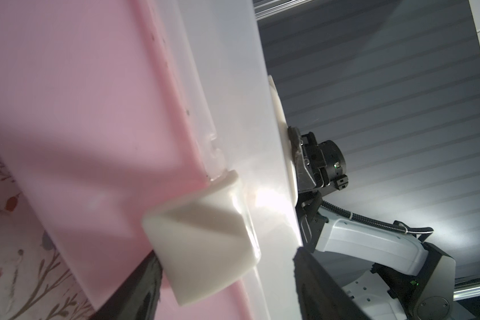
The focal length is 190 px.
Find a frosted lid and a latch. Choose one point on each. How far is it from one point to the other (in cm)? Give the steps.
Frosted lid: at (226, 65), depth ≈ 8.6 cm
Latch: at (203, 237), depth ≈ 8.7 cm
Difference in the image plane ≈ 7.3 cm
Depth difference = 8.7 - 8.6 = 0.1 cm
Straight-line distance = √(difference in the image plane² + depth difference²) = √(7.3² + 0.1²) = 7.3 cm
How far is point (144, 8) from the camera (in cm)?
6.6
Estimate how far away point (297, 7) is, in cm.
64.0
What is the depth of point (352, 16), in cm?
62.6
